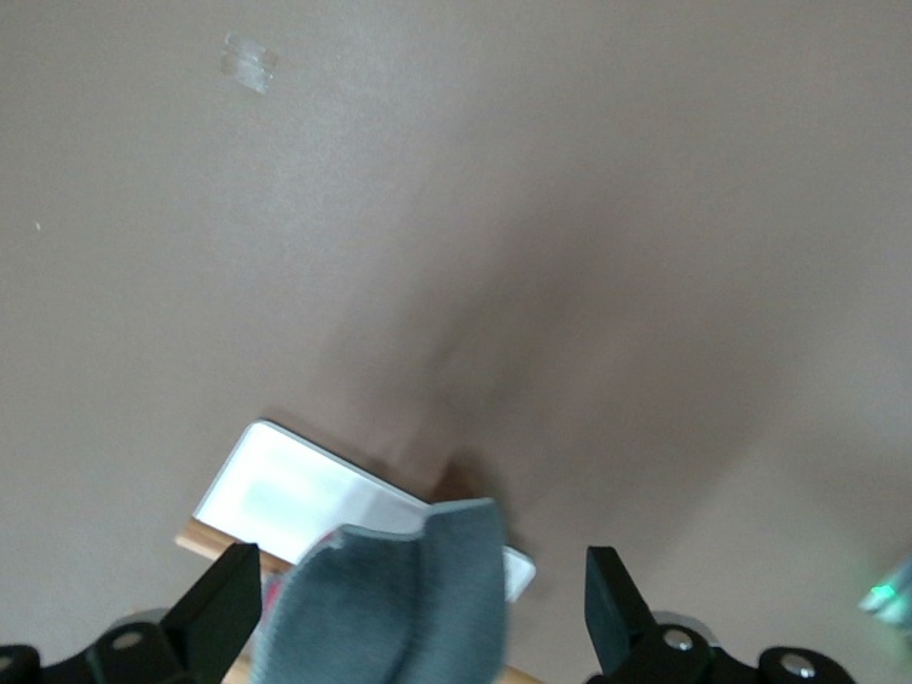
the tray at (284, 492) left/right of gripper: left
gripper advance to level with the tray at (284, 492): 9 in
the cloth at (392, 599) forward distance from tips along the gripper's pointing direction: 6 in
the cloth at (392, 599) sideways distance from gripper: left: 1 in
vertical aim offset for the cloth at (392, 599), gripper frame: down: 4 in
